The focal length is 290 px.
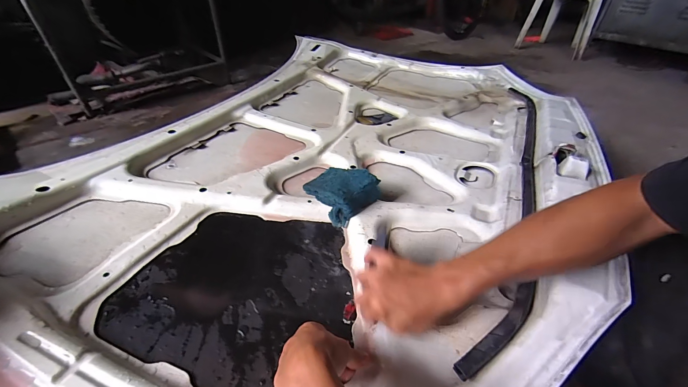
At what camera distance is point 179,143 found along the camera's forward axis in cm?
76.4

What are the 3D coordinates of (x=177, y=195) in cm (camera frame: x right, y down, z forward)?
(-33.3, 0.5, 58.8)

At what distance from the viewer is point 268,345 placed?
37.0 cm

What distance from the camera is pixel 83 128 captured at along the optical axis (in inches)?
50.35

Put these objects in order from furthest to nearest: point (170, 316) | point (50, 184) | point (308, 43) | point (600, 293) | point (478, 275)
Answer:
point (308, 43), point (50, 184), point (170, 316), point (600, 293), point (478, 275)

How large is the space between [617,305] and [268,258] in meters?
0.457

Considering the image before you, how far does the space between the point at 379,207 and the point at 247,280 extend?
0.871ft

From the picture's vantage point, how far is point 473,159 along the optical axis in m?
0.714

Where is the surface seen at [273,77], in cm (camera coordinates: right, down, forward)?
(-27.6, -45.4, 115.2)

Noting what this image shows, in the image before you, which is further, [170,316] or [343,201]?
[343,201]

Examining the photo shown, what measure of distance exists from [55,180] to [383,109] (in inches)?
33.97

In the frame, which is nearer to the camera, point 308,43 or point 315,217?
point 315,217

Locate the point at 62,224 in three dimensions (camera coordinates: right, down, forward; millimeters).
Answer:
(-502, 55, 524)

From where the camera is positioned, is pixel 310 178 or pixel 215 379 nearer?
pixel 215 379

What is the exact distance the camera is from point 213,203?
22.89 inches

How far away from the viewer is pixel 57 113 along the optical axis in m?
1.381

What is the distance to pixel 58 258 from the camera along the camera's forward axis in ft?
1.531

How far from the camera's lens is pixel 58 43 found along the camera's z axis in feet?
4.674

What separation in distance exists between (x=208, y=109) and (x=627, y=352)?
1.040 metres

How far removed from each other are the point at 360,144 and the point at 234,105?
17.53 inches

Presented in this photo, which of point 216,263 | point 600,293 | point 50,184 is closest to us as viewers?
point 600,293

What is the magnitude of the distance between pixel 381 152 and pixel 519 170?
1.019 ft

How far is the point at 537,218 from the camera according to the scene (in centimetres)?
31.2
